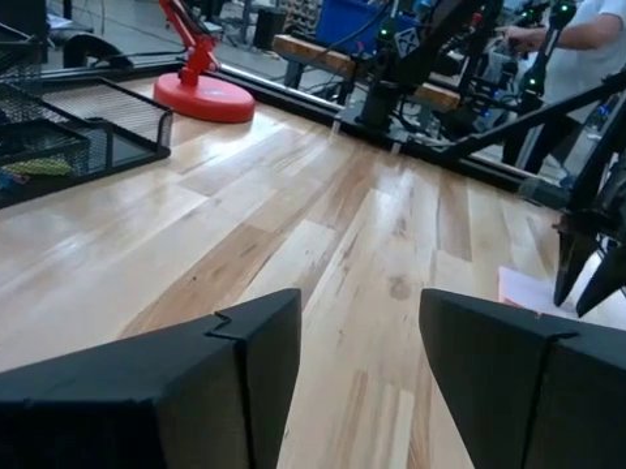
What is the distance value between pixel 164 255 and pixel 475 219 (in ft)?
1.306

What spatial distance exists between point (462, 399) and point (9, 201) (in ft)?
1.166

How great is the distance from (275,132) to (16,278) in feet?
1.437

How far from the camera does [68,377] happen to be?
45 millimetres

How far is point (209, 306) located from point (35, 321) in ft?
0.322

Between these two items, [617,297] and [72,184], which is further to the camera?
[617,297]

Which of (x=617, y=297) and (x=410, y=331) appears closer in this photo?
(x=410, y=331)

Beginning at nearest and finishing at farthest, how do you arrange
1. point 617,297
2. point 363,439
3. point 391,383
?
point 363,439, point 391,383, point 617,297

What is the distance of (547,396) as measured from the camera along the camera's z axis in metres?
0.061

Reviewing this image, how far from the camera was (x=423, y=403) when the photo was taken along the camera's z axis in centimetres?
26.3

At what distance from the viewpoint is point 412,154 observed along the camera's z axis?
71.9cm

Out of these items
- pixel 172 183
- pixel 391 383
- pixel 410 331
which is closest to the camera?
pixel 391 383

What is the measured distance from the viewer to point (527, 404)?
0.066 meters

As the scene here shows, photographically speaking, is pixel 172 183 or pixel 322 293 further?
pixel 172 183

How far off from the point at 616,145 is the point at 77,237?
71.4 centimetres

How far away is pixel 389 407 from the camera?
0.254 m

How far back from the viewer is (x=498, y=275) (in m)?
0.432

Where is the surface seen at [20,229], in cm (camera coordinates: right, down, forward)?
(-20.8, -0.3, 30.5)

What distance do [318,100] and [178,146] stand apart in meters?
0.388

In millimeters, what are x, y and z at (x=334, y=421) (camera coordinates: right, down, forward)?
(12, 105, 236)

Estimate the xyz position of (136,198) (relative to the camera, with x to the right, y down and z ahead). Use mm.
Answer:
(-156, -32, 380)

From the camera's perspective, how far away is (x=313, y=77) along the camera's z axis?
1963 millimetres

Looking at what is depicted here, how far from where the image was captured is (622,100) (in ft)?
1.982
